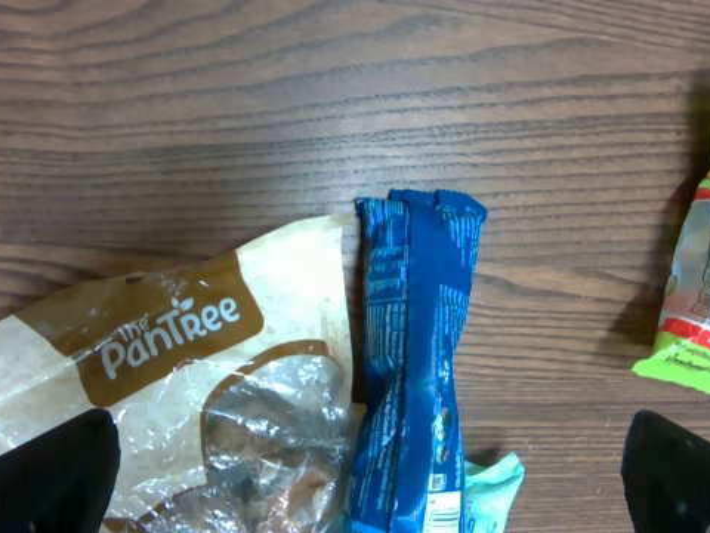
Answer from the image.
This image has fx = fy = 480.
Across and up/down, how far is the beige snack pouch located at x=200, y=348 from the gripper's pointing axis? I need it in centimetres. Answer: left by 6.3 cm / down by 3.7 cm
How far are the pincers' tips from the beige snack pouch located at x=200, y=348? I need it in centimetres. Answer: roughly 11.0 cm
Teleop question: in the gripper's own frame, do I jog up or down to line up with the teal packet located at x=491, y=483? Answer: down
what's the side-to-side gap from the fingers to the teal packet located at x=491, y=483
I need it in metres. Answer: right by 0.063 m
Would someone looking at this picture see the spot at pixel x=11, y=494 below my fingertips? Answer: yes
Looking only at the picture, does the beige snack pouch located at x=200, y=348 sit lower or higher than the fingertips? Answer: higher
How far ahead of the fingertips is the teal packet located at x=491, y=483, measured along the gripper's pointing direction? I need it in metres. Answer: roughly 0.094 m
